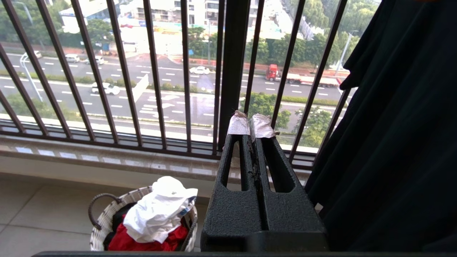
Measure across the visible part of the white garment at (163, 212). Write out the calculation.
Real size ≈ 16.3 cm
Edges: (144, 195), (178, 226)
Apparent size = √((178 - 144)² + (226 - 195)²) = 46 px
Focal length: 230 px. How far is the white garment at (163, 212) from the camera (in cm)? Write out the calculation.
Distance = focal length · real size / apparent size = 230 · 16.3 / 46 = 81.5 cm
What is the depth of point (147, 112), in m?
1.129
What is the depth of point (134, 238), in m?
0.797
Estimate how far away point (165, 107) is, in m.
1.078
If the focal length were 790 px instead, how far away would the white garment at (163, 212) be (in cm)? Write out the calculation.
Distance = focal length · real size / apparent size = 790 · 16.3 / 46 = 279.9 cm
